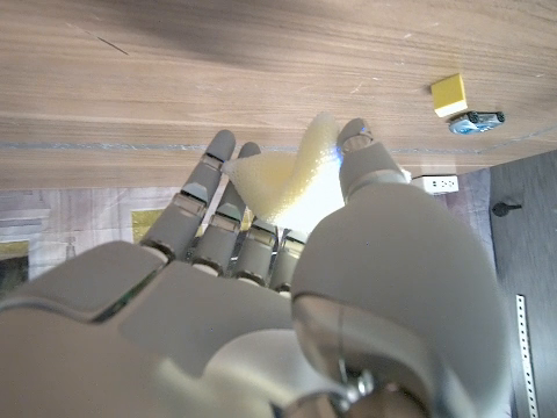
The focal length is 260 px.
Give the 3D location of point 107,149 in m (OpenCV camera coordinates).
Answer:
(-0.234, -0.075, 0.340)

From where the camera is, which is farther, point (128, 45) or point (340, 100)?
point (340, 100)

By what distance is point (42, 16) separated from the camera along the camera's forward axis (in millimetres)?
147

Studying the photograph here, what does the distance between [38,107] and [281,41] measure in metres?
0.23

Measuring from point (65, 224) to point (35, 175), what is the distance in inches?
4.50

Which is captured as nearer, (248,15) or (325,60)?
(248,15)

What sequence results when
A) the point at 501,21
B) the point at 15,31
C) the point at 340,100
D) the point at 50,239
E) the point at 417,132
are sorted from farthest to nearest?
the point at 50,239
the point at 417,132
the point at 340,100
the point at 501,21
the point at 15,31

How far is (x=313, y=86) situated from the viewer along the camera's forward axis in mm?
252

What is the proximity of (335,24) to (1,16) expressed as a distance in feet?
0.67

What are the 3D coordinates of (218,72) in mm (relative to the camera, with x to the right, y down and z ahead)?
(-51, -106, 216)

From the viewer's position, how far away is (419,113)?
338 mm

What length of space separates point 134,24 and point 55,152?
10.75 inches

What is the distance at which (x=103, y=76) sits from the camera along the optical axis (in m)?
0.20

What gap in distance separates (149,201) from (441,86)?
0.54 m

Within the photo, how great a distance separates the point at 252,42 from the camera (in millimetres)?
188

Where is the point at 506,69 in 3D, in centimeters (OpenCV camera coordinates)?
(22.1, -12.5, 26.6)

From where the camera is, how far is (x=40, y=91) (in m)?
0.21

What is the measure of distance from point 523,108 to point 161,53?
0.45m

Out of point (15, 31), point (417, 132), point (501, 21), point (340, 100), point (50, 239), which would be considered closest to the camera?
point (15, 31)

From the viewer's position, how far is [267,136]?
359 millimetres

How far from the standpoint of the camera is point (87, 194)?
51.3 centimetres

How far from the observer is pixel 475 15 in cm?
19.2

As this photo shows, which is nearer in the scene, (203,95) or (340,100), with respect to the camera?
(203,95)
